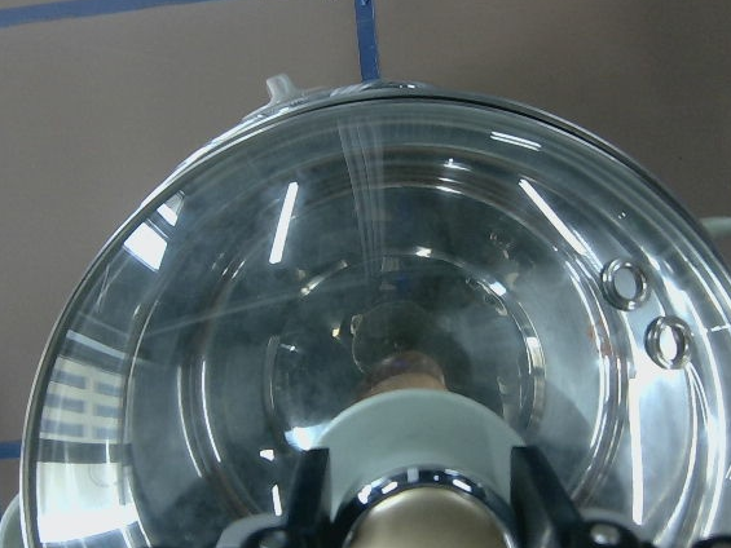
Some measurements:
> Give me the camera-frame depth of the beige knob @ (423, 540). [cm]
12.7
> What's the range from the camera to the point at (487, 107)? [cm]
18.0
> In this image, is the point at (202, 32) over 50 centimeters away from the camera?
Nope
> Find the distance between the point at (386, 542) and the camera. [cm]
12.8
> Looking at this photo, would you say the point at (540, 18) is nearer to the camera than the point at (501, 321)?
Nope
